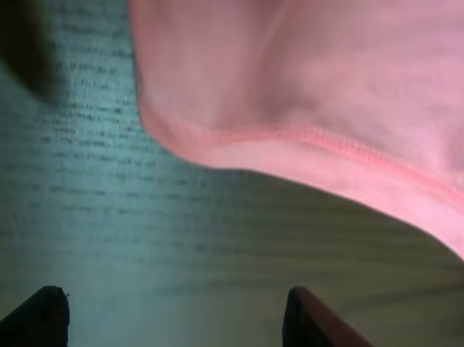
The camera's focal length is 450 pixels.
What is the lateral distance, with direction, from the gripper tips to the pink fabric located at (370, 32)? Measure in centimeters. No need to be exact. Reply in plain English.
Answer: The left-right offset of the pink fabric located at (370, 32) with respect to the end effector is 5cm to the right.
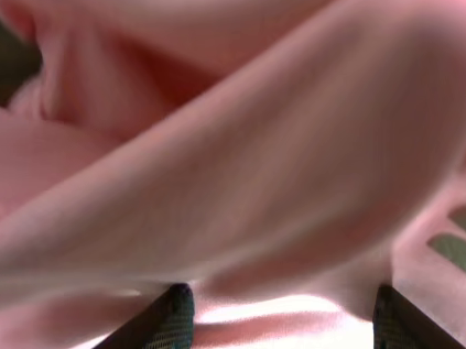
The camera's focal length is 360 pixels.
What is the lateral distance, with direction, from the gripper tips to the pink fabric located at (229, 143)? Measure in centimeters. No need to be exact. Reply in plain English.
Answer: The left-right offset of the pink fabric located at (229, 143) with respect to the end effector is 1cm to the left.
